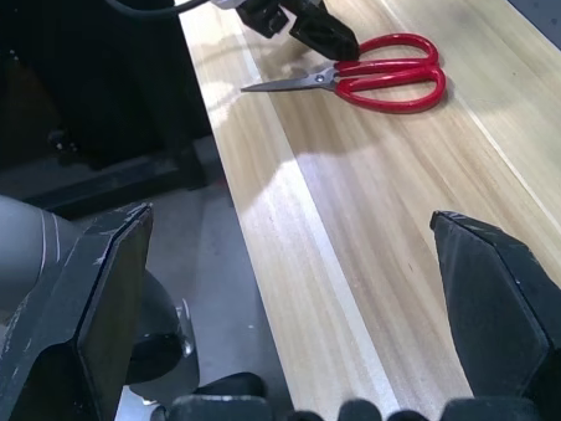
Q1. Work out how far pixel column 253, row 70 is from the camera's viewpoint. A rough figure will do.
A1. Approximately 44cm.

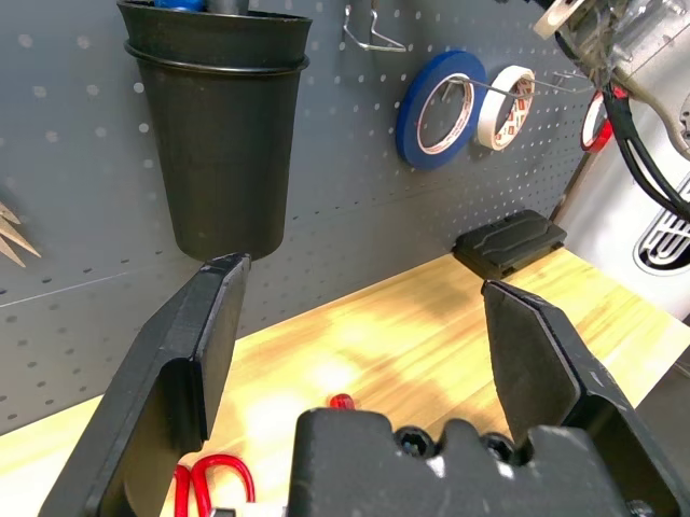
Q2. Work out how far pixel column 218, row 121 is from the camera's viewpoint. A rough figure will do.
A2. Approximately 18cm.

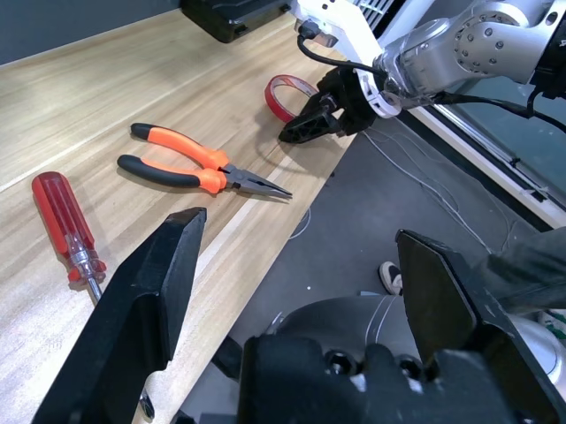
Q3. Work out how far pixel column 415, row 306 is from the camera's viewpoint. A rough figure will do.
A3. Approximately 11cm.

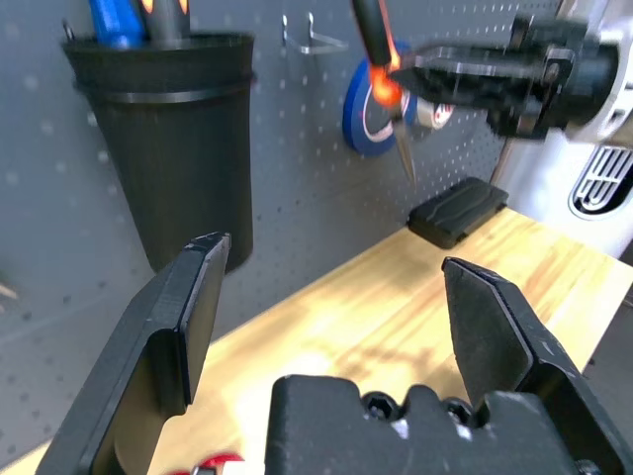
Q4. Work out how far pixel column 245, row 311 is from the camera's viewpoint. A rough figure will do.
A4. Approximately 41cm.

